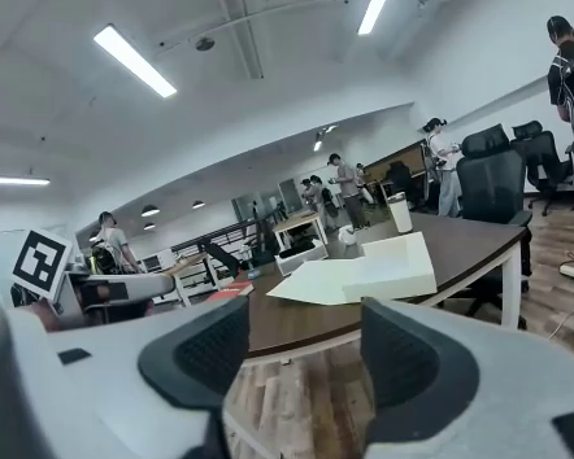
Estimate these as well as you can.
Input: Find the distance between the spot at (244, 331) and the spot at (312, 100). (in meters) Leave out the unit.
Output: 3.59
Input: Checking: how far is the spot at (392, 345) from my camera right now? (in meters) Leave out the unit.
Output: 0.07
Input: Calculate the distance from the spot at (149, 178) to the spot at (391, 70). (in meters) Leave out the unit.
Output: 4.98
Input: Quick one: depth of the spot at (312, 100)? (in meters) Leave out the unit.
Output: 2.87
